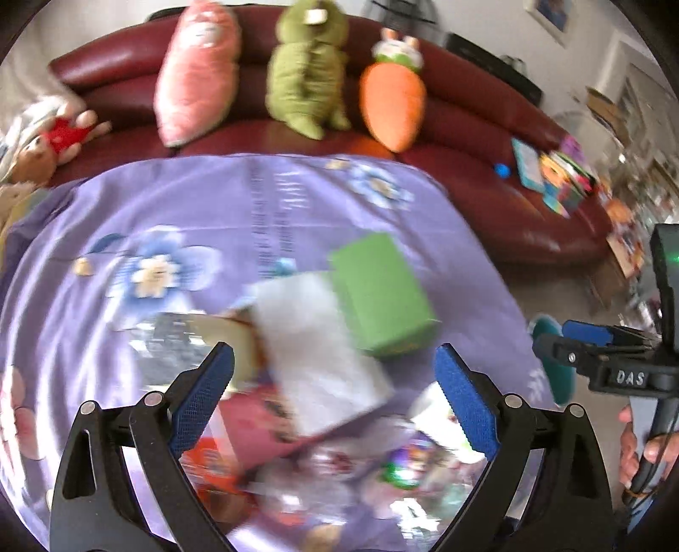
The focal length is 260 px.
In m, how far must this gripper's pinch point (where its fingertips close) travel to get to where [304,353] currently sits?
0.078

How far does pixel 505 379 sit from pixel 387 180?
419mm

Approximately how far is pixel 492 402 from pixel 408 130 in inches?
36.23

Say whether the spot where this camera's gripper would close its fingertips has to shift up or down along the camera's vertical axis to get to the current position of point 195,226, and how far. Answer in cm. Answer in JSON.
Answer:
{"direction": "up", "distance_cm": 10.3}

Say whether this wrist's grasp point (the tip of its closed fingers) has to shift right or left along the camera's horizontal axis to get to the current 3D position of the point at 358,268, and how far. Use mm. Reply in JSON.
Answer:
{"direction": "right", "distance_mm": 24}

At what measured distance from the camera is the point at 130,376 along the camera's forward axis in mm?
191

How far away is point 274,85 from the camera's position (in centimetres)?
61.2

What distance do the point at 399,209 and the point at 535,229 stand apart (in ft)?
2.293

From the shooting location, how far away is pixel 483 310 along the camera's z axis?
1.116ft

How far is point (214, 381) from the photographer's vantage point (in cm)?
8.7

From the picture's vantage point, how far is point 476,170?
2.836ft

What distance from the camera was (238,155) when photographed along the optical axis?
0.434 meters

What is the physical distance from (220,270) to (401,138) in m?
0.777

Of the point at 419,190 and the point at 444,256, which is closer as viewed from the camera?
the point at 444,256

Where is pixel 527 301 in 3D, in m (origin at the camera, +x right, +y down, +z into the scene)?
(1.044, 0.134, 1.102)

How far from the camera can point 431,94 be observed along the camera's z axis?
2.743ft

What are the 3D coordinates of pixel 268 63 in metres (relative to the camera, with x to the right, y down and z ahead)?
(-0.215, -0.723, 0.650)

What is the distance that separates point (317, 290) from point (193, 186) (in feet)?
0.986

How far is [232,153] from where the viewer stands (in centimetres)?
56.6

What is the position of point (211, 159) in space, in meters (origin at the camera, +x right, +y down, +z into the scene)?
(-0.223, -0.218, 0.412)

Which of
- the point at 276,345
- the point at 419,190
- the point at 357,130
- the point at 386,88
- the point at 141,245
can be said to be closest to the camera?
the point at 276,345

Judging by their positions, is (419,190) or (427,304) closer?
(427,304)

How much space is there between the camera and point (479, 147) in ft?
3.265

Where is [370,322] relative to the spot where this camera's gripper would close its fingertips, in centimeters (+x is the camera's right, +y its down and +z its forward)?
(3.1, 0.2, 7.0)

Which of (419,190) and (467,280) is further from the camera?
(419,190)

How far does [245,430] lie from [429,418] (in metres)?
0.158

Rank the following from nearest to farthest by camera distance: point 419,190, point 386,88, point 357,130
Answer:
point 419,190 → point 386,88 → point 357,130
